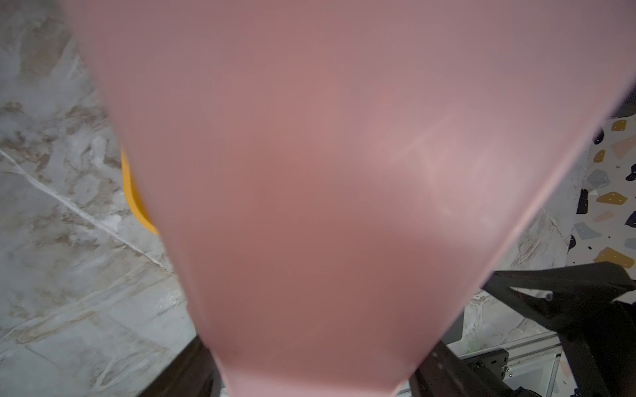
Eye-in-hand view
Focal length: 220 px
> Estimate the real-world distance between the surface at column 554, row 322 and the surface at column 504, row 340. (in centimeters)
~43.6 cm.
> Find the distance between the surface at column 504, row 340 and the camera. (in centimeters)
~48.8 cm.
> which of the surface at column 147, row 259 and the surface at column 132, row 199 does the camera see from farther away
The surface at column 147, row 259.
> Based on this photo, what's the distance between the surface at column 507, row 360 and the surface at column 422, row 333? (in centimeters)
~65.0 cm.
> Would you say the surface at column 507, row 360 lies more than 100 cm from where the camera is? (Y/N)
N.
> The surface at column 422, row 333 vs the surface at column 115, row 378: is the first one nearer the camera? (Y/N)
Y.
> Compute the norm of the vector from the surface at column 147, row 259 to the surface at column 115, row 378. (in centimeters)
~14.9 cm.
